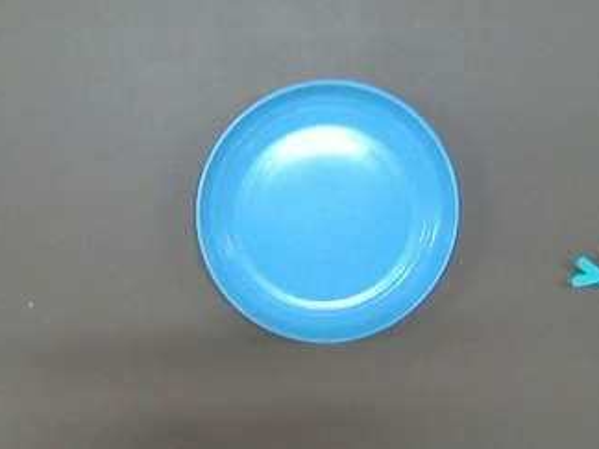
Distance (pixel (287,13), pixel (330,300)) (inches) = 9
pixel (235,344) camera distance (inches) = 23
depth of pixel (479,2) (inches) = 22
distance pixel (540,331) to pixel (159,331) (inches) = 12
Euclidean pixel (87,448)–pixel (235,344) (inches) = 6
